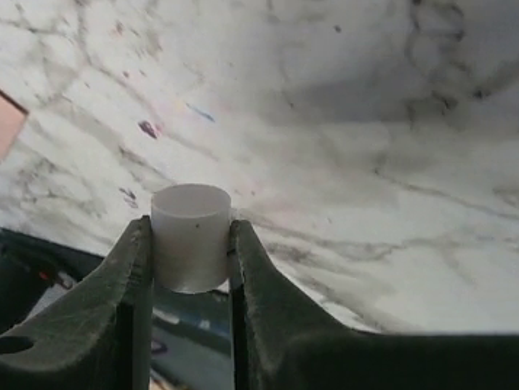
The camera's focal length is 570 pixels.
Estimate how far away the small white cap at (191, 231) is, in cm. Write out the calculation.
Real size ≈ 2.8 cm
Opposite edges: (191, 184), (191, 293)
Size in pixels = 293 - 184 = 109 px
Depth = focal length × real size / size in pixels = 570 × 2.8 / 109 = 14.6 cm
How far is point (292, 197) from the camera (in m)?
0.196
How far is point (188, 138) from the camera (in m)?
0.202
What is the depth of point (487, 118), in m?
0.122
